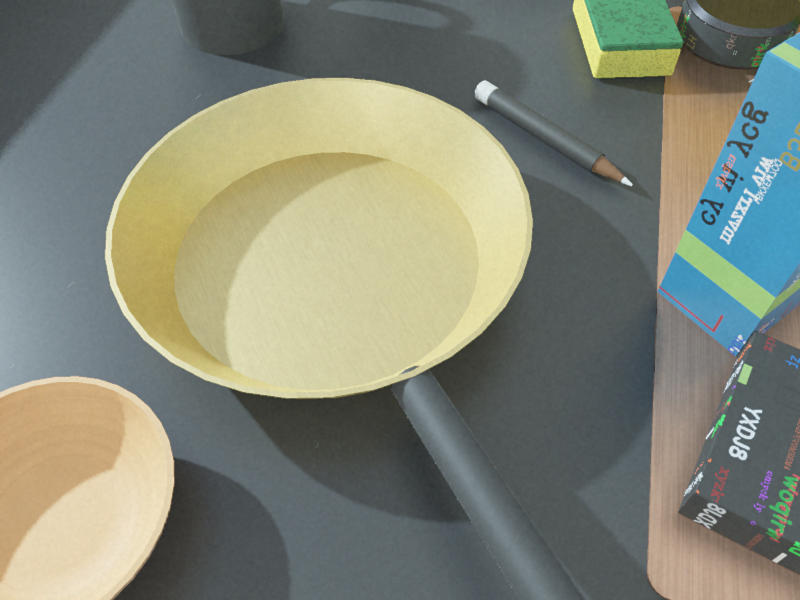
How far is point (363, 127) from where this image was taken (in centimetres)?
50.0

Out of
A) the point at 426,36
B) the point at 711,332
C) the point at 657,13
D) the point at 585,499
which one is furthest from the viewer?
the point at 426,36

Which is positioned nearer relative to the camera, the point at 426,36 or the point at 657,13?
the point at 657,13

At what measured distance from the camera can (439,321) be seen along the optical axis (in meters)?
0.425

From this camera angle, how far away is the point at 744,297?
1.258 ft

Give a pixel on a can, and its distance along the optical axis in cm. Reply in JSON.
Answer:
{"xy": [737, 29], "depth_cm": 53.4}

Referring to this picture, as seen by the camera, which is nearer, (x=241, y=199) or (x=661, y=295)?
(x=661, y=295)

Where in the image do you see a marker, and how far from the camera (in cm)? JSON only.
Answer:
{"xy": [548, 132], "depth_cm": 50.6}

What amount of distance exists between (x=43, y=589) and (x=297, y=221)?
0.808 ft

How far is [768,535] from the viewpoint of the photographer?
33.2cm

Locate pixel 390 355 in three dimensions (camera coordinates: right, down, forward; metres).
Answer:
(-0.005, 0.031, 0.412)

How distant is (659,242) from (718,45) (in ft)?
0.623

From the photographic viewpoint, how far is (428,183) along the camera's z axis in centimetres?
49.0

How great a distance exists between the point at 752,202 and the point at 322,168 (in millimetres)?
269

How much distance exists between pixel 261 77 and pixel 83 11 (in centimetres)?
18.2

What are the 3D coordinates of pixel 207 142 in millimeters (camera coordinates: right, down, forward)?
(-124, -102, 477)

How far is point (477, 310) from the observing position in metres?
0.410

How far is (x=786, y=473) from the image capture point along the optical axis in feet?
1.128

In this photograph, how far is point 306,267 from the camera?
0.450 metres
